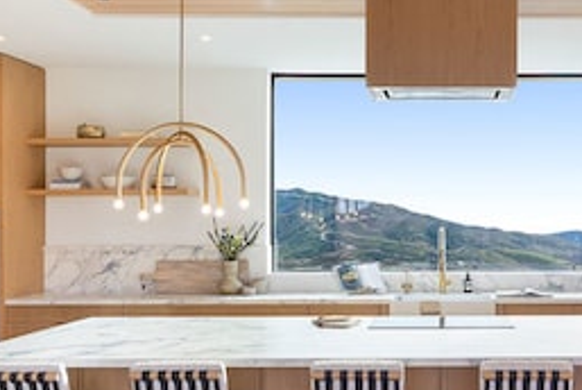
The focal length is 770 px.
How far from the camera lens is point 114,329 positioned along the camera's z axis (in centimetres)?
427

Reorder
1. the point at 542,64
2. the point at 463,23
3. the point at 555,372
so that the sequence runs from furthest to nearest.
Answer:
the point at 542,64, the point at 463,23, the point at 555,372

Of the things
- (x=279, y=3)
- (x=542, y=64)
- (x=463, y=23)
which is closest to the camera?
(x=463, y=23)

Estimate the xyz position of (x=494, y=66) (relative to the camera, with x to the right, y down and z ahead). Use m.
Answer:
(1.01, -0.64, 3.72)

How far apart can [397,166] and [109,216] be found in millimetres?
2479

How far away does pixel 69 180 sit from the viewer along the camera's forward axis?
266 inches

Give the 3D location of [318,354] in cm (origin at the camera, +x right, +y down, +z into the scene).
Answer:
(13, 69, 331)

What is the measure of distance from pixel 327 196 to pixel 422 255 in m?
1.00

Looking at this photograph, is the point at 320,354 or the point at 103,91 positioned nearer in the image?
the point at 320,354

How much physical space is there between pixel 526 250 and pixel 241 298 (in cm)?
249

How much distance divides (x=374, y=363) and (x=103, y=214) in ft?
13.9

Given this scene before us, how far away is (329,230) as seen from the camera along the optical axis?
689 centimetres

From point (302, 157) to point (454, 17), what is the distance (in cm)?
328

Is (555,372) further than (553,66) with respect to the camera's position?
No

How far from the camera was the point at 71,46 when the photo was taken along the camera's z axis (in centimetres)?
600

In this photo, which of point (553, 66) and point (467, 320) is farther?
point (553, 66)

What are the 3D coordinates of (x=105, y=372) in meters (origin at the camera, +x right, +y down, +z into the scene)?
(-0.86, 0.86, 3.91)

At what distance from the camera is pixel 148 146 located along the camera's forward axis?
6666mm

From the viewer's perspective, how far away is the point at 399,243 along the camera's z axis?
22.3 ft

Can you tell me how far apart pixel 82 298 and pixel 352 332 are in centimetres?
310

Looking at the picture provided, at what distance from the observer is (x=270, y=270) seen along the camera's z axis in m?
6.72

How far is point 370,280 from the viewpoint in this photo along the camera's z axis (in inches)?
249

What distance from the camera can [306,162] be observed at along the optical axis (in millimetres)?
6955
